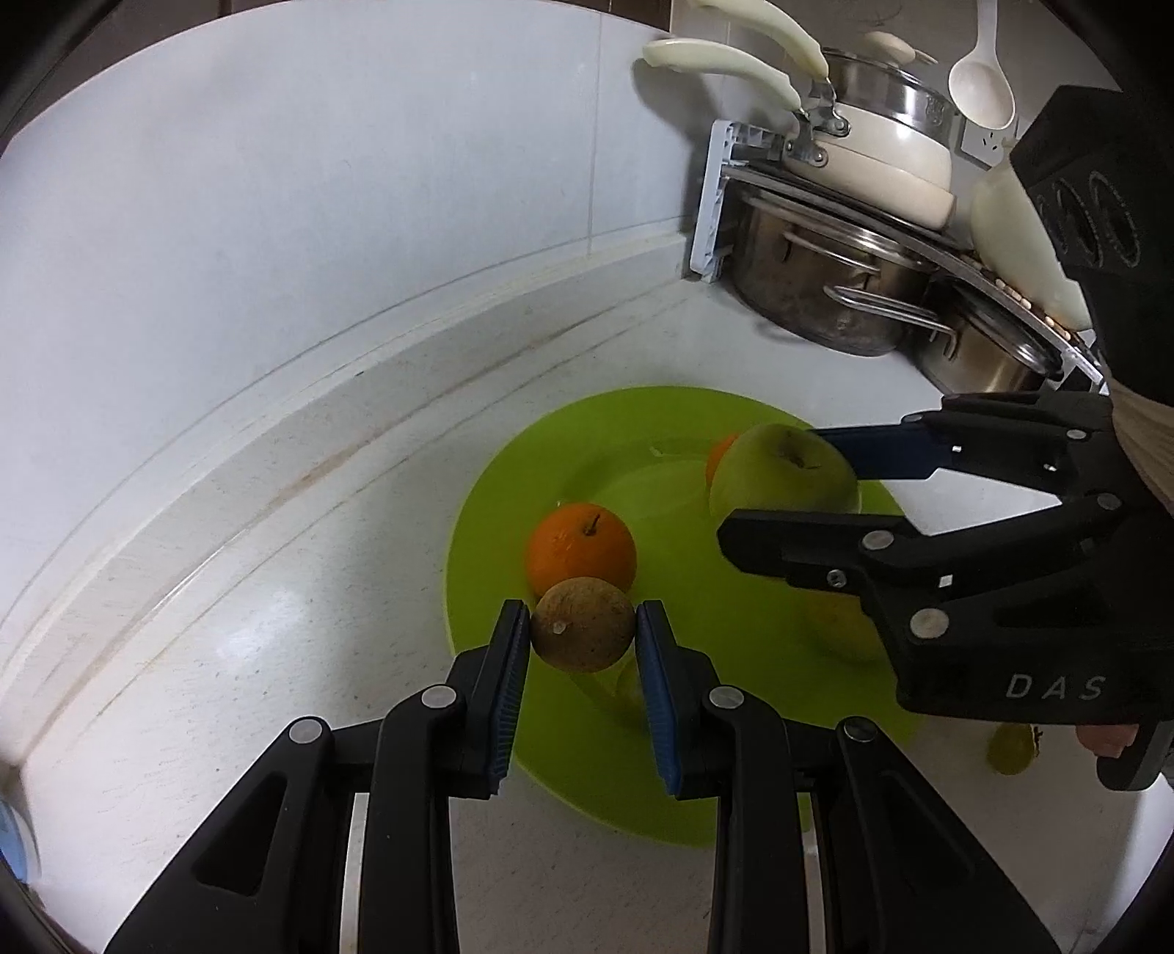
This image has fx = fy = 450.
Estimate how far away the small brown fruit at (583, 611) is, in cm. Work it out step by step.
Physical size: about 2.6 cm
Edge pixels: (583, 577), (583, 674)
Size in pixels = 674 - 577 = 97 px
Depth = focal length * physical size / size in pixels = 450 * 2.6 / 97 = 12.1 cm
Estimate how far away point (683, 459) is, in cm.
22.8
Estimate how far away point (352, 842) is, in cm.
11.2
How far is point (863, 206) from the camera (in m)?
0.248
